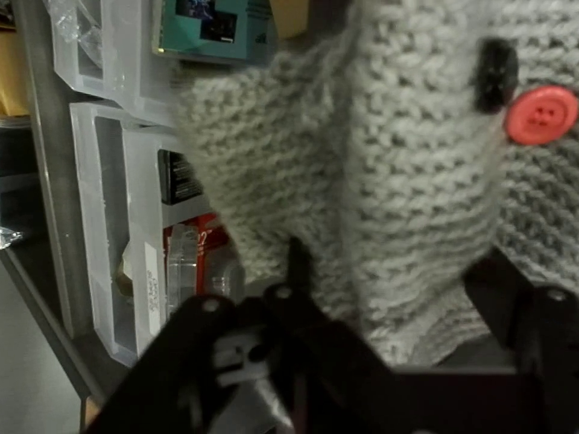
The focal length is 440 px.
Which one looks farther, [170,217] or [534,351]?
[170,217]

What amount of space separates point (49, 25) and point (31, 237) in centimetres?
43.0

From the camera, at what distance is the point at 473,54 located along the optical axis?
11.0 centimetres

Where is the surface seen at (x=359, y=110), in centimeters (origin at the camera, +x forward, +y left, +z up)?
(11.4, -1.8, 2.8)

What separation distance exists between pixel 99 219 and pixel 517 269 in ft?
1.332

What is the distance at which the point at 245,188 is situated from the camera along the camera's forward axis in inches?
6.08

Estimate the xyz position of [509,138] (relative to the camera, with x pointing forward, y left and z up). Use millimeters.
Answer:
(131, -67, 24)

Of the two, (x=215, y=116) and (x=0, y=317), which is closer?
(x=215, y=116)

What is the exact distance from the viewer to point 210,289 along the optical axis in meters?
0.410

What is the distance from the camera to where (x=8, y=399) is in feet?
5.347

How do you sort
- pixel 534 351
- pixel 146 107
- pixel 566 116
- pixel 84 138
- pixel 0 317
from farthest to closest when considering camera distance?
pixel 0 317 → pixel 84 138 → pixel 146 107 → pixel 566 116 → pixel 534 351

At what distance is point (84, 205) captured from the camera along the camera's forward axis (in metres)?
0.460

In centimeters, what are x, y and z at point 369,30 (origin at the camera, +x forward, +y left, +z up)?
(10.8, -2.0, 4.6)

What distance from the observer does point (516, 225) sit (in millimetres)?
145

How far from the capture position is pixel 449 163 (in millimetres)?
115

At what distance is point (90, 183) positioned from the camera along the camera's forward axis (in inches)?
17.24

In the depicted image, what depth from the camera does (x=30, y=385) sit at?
165.8 cm

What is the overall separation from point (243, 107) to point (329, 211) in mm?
43

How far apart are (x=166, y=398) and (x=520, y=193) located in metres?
0.121

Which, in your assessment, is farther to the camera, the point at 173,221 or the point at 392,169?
the point at 173,221

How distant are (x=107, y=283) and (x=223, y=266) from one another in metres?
0.146

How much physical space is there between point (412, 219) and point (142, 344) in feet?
1.186

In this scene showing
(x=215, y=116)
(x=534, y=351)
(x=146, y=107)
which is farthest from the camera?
(x=146, y=107)
